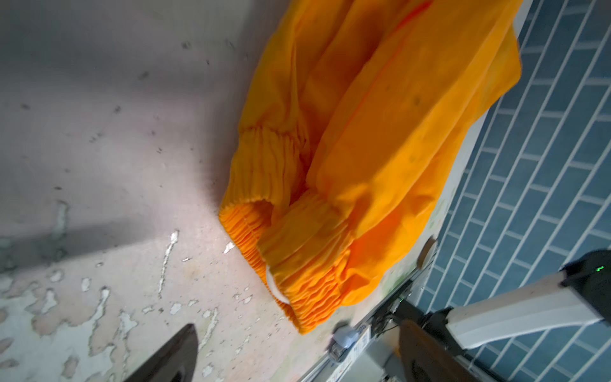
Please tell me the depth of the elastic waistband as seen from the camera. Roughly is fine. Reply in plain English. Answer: Depth: 10 centimeters.
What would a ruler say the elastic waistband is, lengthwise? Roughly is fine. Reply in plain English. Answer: I'd guess 12 centimeters.
